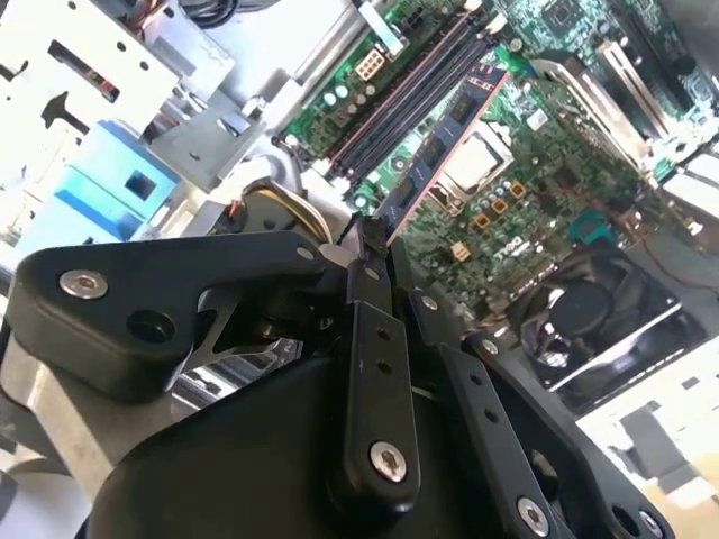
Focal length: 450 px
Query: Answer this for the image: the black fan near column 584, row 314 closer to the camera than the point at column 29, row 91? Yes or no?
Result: No.
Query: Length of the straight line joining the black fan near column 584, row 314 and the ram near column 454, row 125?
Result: Approximately 8.1 inches.
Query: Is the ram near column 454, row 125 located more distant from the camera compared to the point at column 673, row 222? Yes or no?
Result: No.
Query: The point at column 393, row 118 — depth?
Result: Approximately 12.7 inches.
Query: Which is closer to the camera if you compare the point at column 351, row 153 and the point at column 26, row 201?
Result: The point at column 26, row 201.
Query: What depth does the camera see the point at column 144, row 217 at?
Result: Approximately 7.9 inches.
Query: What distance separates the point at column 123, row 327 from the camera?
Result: Approximately 2.6 inches.
